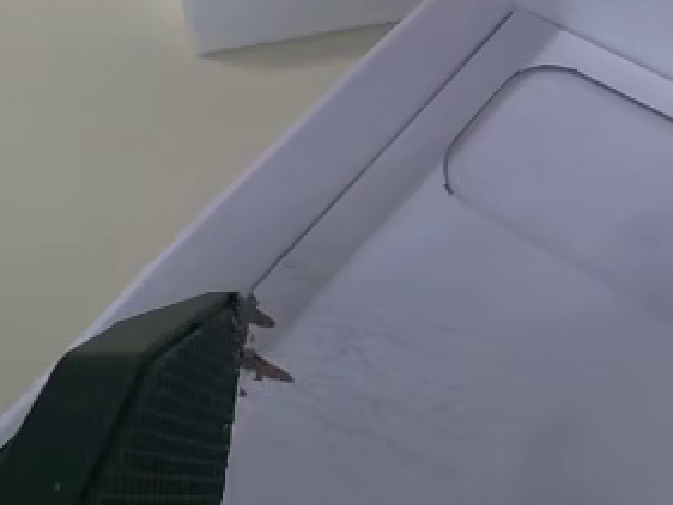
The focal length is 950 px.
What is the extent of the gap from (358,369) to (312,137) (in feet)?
0.133

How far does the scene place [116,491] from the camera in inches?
2.75

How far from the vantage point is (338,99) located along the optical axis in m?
0.165

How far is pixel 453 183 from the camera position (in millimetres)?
179

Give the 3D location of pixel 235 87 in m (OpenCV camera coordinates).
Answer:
(-0.020, -0.034, 0.200)

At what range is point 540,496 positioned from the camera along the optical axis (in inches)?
5.65

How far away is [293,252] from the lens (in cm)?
17.3

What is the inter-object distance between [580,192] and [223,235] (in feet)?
0.219

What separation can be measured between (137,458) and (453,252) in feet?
0.343

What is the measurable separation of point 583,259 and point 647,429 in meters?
0.033

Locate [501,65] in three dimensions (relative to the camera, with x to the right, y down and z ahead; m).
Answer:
(0.034, -0.039, 0.193)

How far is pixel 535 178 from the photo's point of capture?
17.8 centimetres

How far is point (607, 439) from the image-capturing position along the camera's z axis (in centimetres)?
14.9

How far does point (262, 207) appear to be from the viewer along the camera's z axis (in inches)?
6.42

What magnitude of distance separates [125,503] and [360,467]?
8.2cm

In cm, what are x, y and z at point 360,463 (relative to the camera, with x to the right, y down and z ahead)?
(0.4, 3.3, 15.0)

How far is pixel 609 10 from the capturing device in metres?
0.187

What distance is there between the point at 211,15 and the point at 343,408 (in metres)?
0.086
